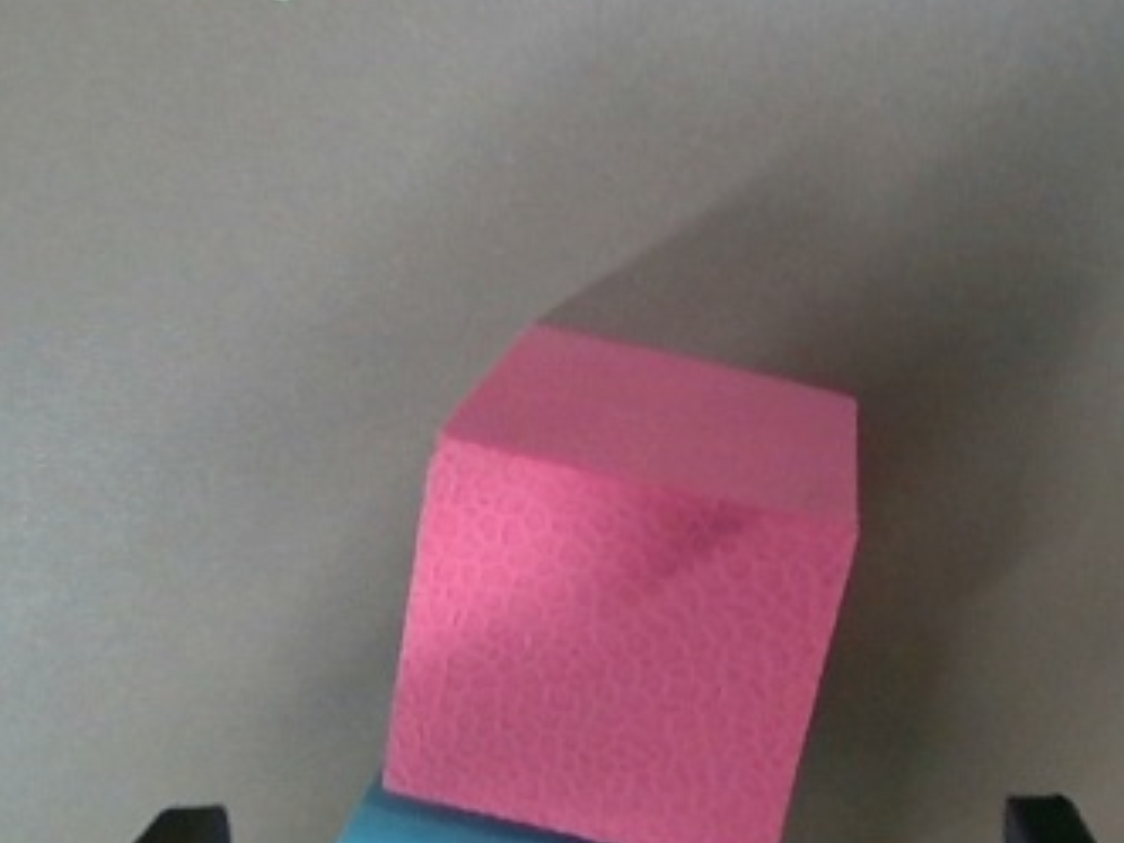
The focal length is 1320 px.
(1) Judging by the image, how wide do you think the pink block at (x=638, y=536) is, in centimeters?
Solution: That'd be about 6 cm.
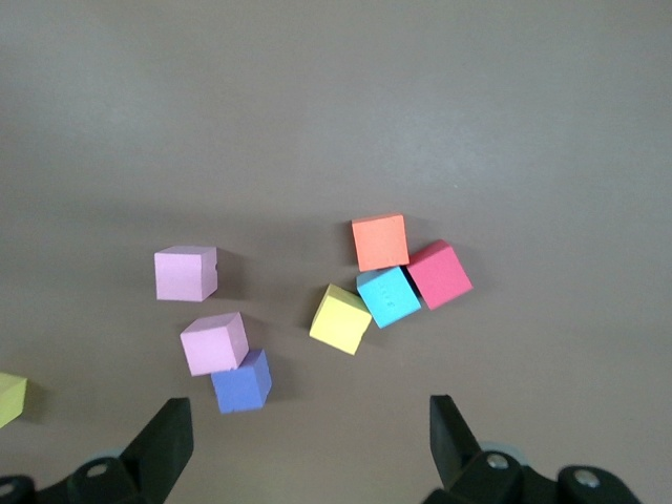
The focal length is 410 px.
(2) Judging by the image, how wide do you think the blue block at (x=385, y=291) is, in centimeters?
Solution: That'd be about 6 cm.
